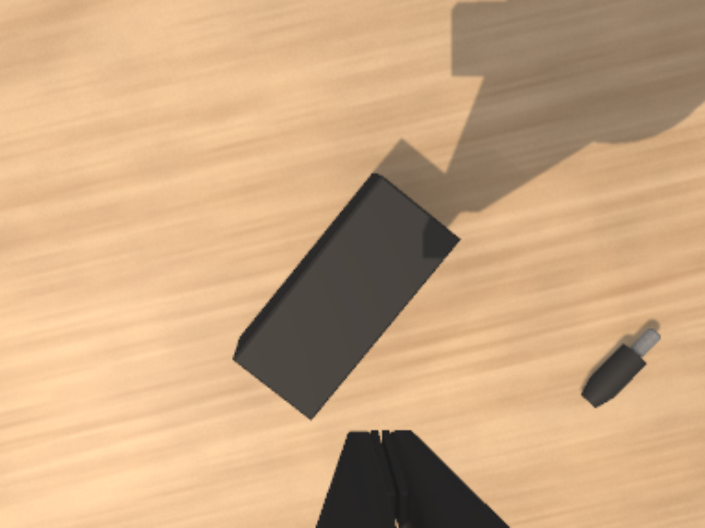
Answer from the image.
[INFO] range to the block @ <344, 296> from gripper tips: 8.1 cm
[INFO] the plug @ <619, 370> forward separation from the gripper tips along the gripper's pointing direction: 10.0 cm
[INFO] claw tip to the surface at <587, 488> distance: 15.7 cm
